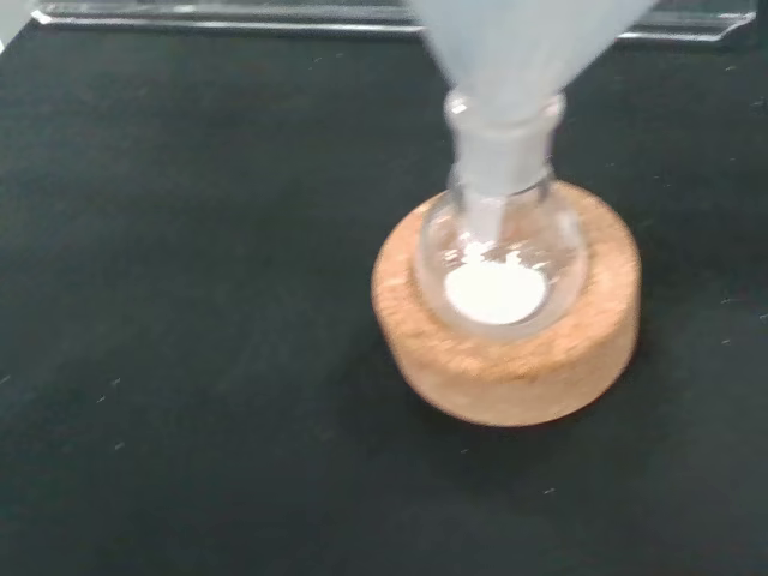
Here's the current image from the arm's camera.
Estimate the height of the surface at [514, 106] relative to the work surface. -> About 3.9 inches
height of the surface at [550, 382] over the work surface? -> About 0.9 inches
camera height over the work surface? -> About 8.0 inches
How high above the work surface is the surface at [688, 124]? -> About 0.0 inches
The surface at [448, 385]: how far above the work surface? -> About 0.8 inches
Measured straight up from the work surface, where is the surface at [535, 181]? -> About 2.7 inches
